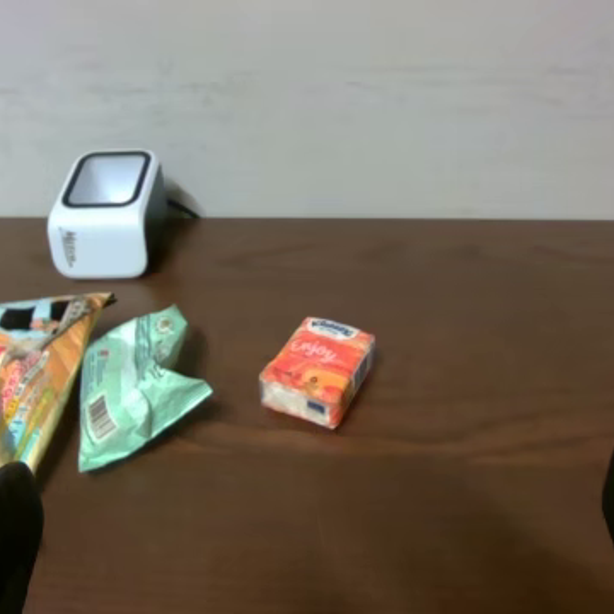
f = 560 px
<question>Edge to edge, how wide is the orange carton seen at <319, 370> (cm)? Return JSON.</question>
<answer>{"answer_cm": 5.4}</answer>
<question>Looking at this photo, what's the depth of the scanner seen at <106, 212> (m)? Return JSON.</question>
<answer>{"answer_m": 0.479}</answer>
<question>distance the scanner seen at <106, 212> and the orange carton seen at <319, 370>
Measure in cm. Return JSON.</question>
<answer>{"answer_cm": 26.3}</answer>
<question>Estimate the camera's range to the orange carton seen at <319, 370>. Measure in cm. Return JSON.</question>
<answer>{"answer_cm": 33.3}</answer>
